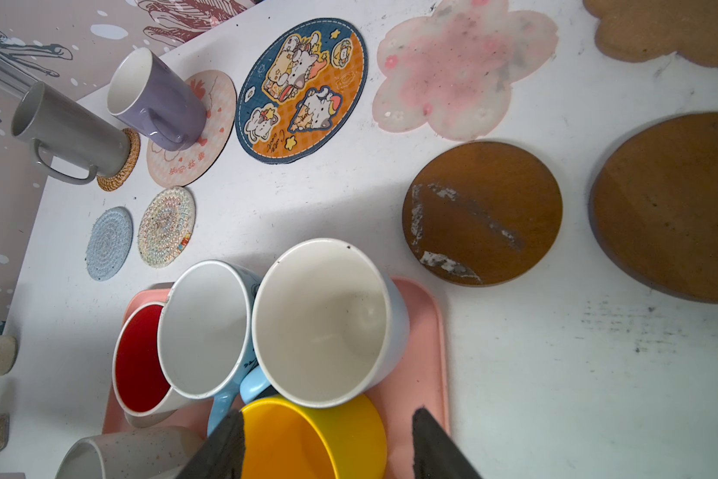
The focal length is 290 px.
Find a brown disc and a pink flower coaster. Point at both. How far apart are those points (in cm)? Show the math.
Brown disc: pixel (483, 203), depth ≈ 22.4 cm
Pink flower coaster: pixel (454, 57), depth ≈ 27.2 cm
Offset in the image plane ≈ 13.5 cm
Depth offset = 27.2 − 22.4 = 4.8 cm
Total distance = √(offset in the image plane² + depth offset²) = √(13.5² + 4.8²) = 14.3 cm
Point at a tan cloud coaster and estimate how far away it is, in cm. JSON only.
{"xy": [645, 29], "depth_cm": 20.9}
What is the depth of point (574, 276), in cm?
19.9
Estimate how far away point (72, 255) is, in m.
0.490
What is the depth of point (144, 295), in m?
0.369
